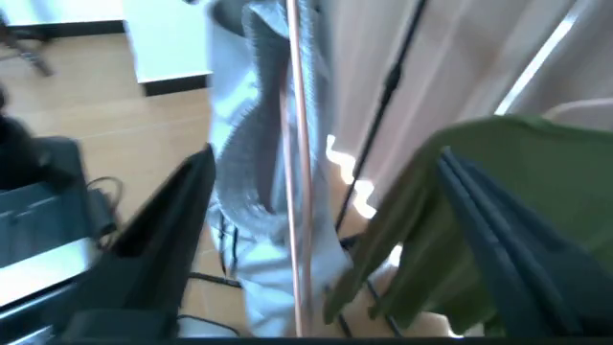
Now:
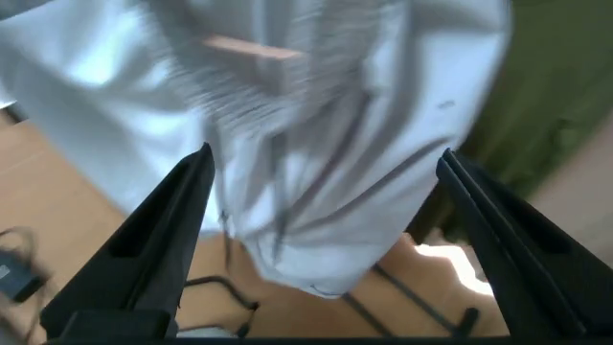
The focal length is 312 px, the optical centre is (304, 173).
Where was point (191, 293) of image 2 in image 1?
[222, 290]
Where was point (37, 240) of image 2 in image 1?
[124, 191]
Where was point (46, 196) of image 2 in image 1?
[145, 160]
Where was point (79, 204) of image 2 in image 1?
[166, 176]
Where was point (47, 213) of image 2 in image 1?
[140, 173]
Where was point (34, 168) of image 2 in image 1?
[146, 134]
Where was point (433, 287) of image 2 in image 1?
out of view
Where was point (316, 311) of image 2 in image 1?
out of view
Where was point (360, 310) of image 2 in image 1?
out of view
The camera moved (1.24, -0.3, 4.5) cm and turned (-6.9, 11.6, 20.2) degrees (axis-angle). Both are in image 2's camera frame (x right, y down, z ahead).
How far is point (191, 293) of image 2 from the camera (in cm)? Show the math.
In image 1: (222, 290)
Lens distortion: small
Corrected for the turn = (222, 290) rotated by (6.9, -11.6, -20.2) degrees = (198, 287)
Shift in x = 198 − 191 = 7 px, too small to triangulate
Depth by eye ≈ 104.7 cm
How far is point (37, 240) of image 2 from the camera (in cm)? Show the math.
In image 1: (124, 191)
Lens distortion: small
Corrected for the turn = (124, 191) rotated by (6.9, -11.6, -20.2) degrees = (46, 236)
Shift in x = 46 − 37 = 9 px, too small to triangulate
Depth by eye ≈ 117.5 cm
